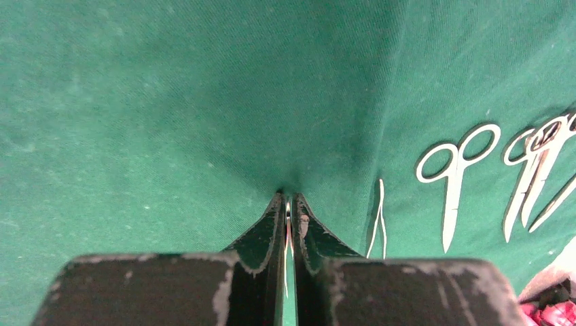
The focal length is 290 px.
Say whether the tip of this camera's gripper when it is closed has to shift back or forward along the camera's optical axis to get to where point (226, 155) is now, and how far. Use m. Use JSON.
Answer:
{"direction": "back", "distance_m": 0.023}

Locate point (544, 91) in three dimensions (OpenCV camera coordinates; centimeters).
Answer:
(13.6, -3.9, 15.7)

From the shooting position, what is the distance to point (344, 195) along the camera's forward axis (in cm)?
16.4

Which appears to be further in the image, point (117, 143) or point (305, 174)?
point (305, 174)

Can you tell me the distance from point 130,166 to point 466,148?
0.17 m

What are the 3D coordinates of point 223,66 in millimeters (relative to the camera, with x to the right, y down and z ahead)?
(-24, -34, 102)

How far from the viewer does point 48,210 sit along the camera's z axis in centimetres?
11.7

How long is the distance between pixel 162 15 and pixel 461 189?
197 mm

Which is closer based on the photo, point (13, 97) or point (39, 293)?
point (13, 97)

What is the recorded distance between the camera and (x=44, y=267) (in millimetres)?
136

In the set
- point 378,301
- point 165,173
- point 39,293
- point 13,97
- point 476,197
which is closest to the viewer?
point 378,301

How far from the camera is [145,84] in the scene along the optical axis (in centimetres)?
9.9

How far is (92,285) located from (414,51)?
12.7 centimetres

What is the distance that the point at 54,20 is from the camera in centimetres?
8.0

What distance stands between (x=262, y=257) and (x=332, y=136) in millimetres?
77

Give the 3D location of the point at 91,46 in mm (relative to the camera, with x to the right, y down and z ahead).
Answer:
(-60, -35, 87)

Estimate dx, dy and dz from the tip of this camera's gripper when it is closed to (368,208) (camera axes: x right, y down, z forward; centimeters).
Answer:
(4.8, 0.9, 2.9)

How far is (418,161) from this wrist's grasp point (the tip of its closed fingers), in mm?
77

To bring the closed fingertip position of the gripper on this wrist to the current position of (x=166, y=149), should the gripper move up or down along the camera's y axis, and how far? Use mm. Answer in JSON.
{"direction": "up", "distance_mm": 24}

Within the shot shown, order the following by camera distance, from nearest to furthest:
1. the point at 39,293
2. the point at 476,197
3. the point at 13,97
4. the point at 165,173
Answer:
1. the point at 13,97
2. the point at 165,173
3. the point at 39,293
4. the point at 476,197

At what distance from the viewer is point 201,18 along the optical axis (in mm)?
90

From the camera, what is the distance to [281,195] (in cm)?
14.0

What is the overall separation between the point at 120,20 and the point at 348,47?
0.248 ft

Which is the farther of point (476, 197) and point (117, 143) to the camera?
point (476, 197)

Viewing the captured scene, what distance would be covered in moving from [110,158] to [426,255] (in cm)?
24.0

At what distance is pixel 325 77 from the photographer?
0.12m

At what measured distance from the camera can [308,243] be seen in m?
0.08
